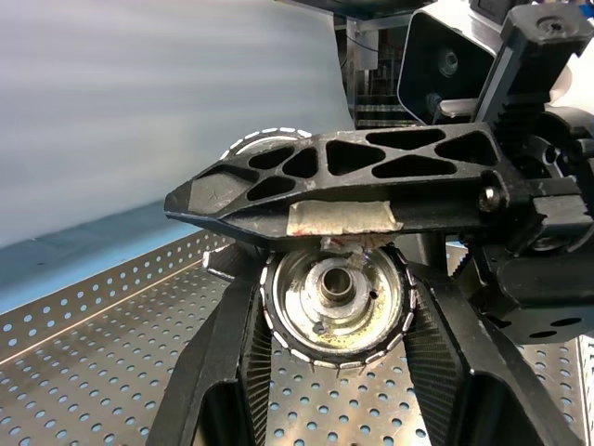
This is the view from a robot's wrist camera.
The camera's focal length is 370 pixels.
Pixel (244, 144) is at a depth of 9.9 cm.
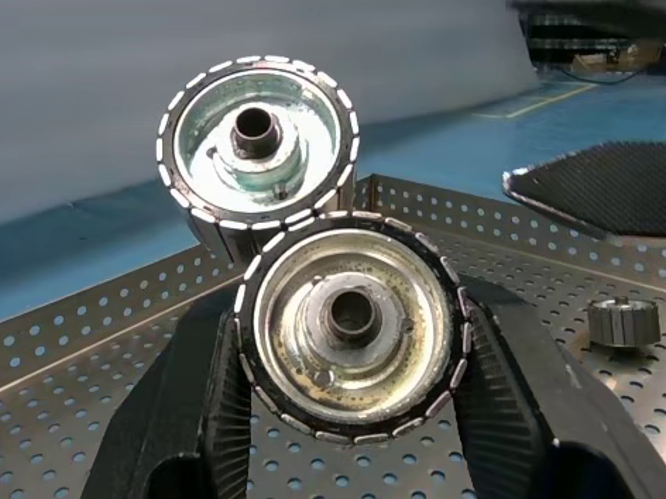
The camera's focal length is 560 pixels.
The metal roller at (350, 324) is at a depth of 8.3 cm.
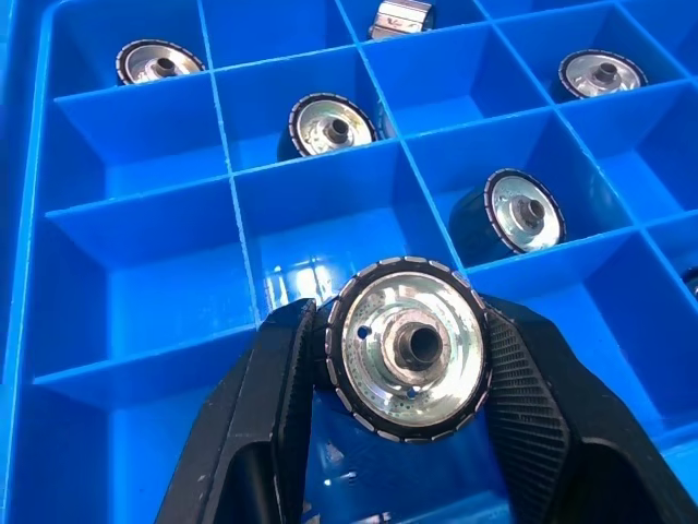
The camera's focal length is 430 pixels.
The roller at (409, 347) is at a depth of 8.2 cm.
